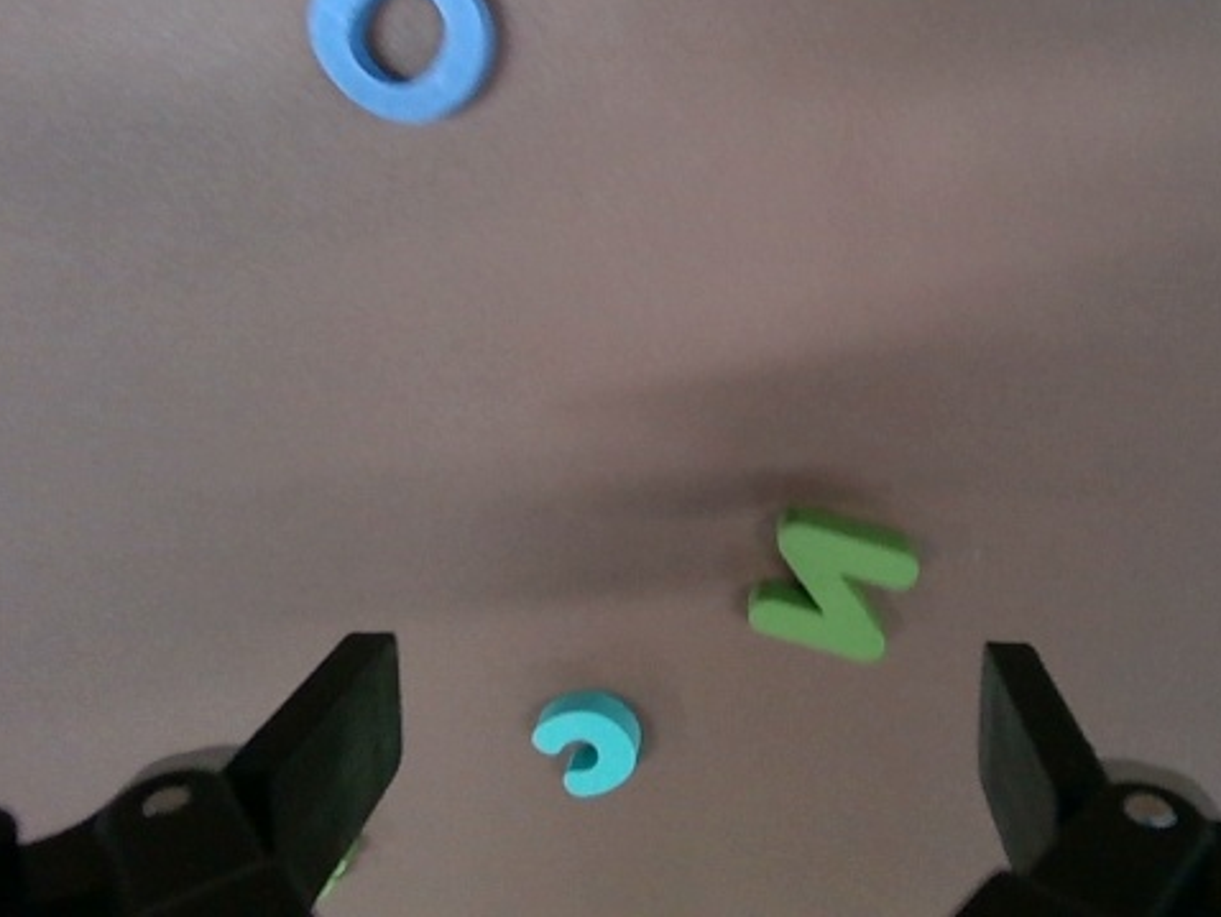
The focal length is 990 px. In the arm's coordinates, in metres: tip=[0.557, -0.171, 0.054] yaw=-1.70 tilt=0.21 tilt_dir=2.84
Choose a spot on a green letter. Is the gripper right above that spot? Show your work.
Green letter: at (831, 583)
Spot straight below the gripper: (716, 519)
Gap right in the picture ≈ 0.026 m
Gap up in the picture ≈ -0.012 m
Picture right, in the arm's axes = (cos(yaw), sin(yaw)) = (cos(-1.70), sin(-1.70)) = (-0.129, -0.992)
Picture up, in the arm's axes = (-sin(yaw), cos(yaw)) = (0.992, -0.129)
Move = gap right × picture right + gap up × picture up = 0.026 × (-0.129, -0.992) + (-0.012) × (0.992, -0.129) = (-0.015, -0.024) m
Target = tip + move = (0.557, -0.171) + (-0.015, -0.024) = (0.542, -0.195) m
Distance to move = √((-0.015)² + (-0.024)²) = 0.028 m
Lined up (within 0.02 m)? 0.028 ≥ 0.02, so no
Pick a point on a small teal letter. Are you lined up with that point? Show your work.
Small teal letter: at (588, 742)
Spot straight below the gripper: (716, 519)
Gap right in the picture ≈ -0.031 m
Gap up in the picture ≈ -0.055 m
Picture right, in the arm's axes = (cos(yaw), sin(yaw)) = (cos(-1.70), sin(-1.70)) = (-0.129, -0.992)
Picture up, in the arm's axes = (-sin(yaw), cos(yaw)) = (0.992, -0.129)
Move = gap right × picture right + gap up × picture up = -0.031 × (-0.129, -0.992) + (-0.055) × (0.992, -0.129) = (-0.051, 0.038) m
Target = tip + move = (0.557, -0.171) + (-0.051, 0.038) = (0.506, -0.133) m
Distance to move = √((-0.051)² + 0.038²) = 0.064 m
Lined up (within 0.02 m)? 0.064 ≥ 0.02, so no
